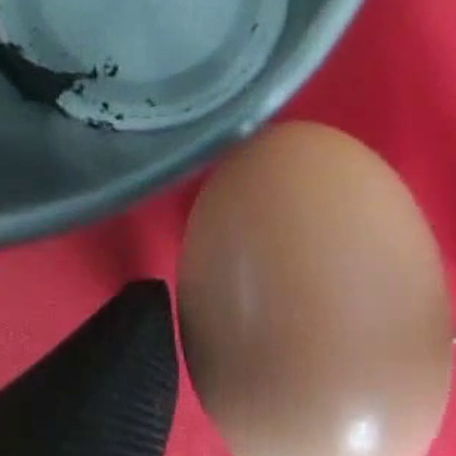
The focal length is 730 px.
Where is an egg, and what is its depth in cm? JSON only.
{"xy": [310, 302], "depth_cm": 9.8}
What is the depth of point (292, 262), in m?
0.099
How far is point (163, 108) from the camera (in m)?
0.135
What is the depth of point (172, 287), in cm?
13.4
